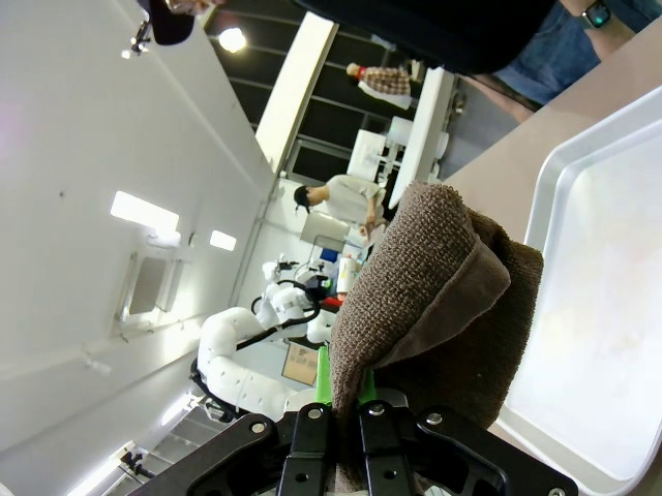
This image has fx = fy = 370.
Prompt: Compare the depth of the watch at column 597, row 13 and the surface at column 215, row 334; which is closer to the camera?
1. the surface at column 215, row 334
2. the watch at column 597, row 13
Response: 2

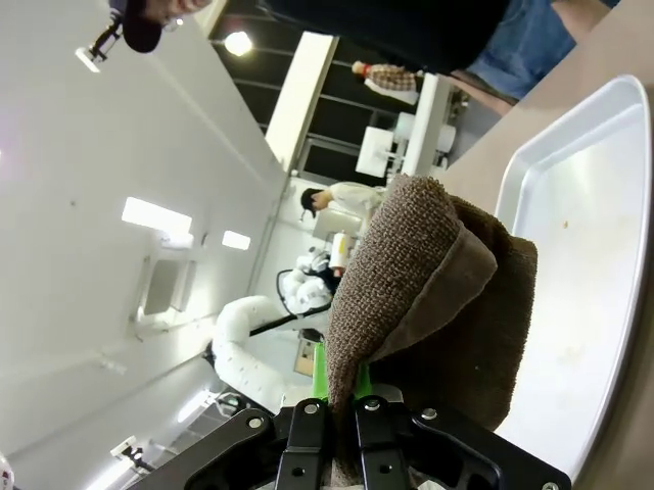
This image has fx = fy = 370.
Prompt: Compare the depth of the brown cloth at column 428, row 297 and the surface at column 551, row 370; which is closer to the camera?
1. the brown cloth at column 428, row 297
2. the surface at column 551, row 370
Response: 1

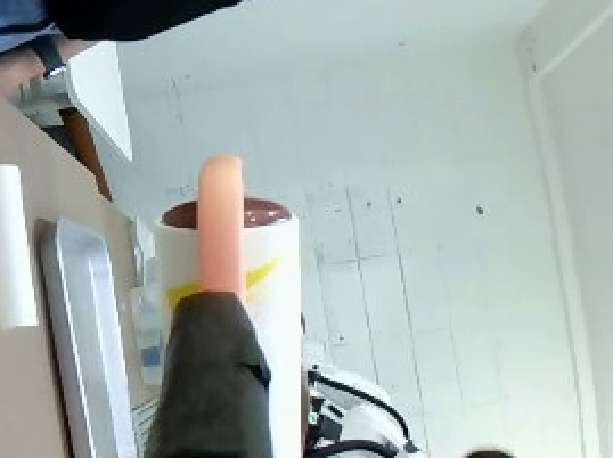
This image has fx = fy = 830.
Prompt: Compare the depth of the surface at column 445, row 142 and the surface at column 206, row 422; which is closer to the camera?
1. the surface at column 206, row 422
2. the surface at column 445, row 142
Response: 1

